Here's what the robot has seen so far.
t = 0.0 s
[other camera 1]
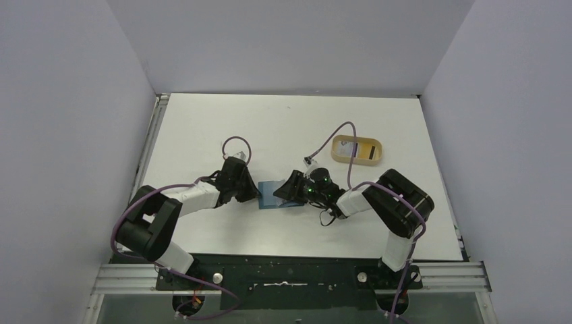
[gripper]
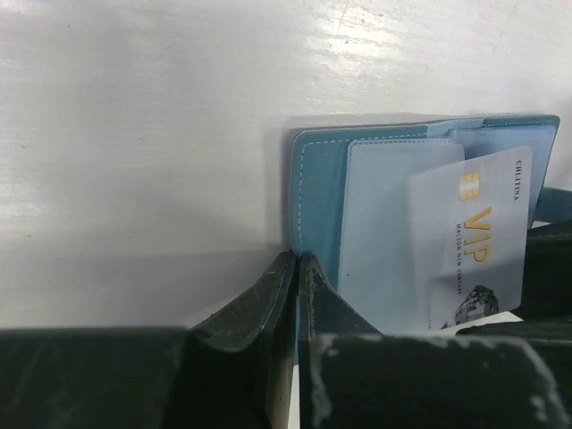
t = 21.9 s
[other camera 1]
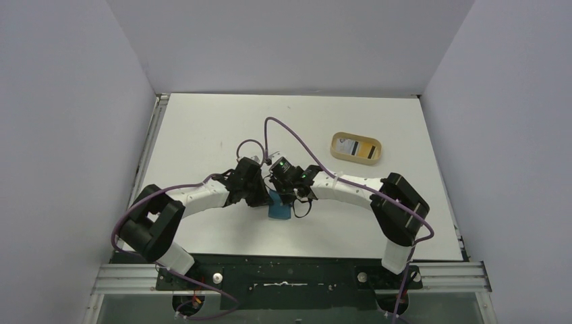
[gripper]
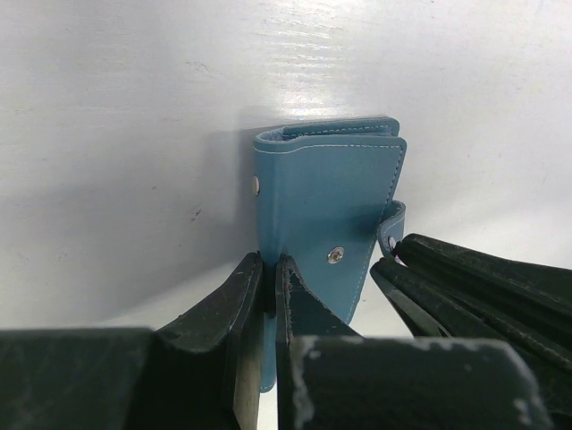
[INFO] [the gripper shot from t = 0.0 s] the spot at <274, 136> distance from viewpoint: 0.13 m
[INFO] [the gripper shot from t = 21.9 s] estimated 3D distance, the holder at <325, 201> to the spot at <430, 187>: 0.09 m
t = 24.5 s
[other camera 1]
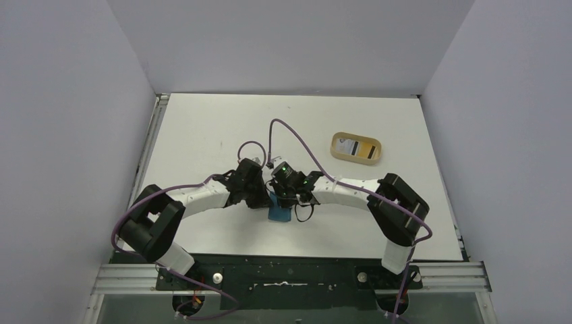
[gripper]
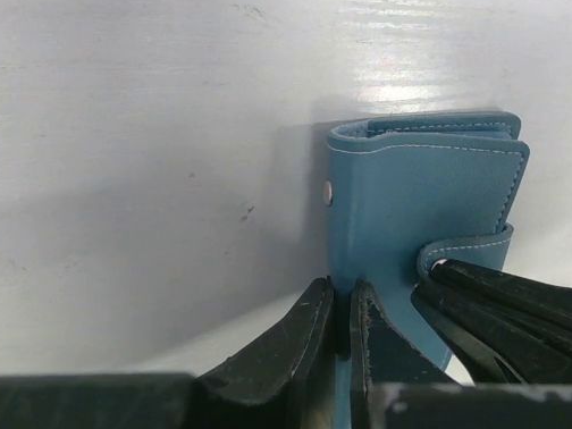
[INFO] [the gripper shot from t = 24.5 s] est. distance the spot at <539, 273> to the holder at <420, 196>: 0.11 m
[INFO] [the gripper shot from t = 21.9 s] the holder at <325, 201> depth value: 0.15 m
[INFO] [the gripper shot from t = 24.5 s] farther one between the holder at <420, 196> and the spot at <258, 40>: the holder at <420, 196>
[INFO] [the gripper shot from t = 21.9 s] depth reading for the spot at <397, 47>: 0.15 m
